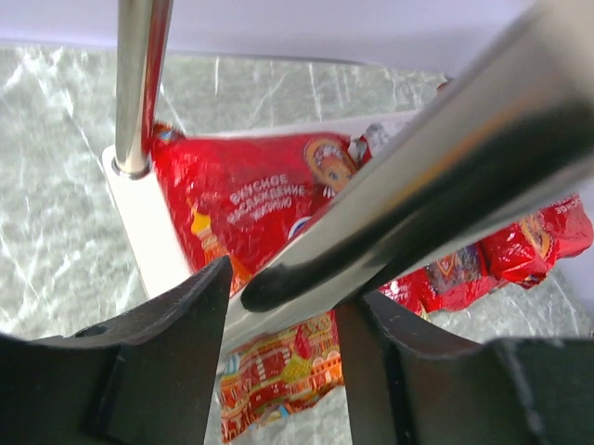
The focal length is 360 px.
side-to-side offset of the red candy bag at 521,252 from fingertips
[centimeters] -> Right 21.5 centimeters
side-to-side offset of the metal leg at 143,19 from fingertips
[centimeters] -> Left 6.9 centimeters
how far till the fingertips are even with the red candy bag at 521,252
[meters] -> About 0.116 meters
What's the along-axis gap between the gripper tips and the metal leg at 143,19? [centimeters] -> About 10.6 centimeters
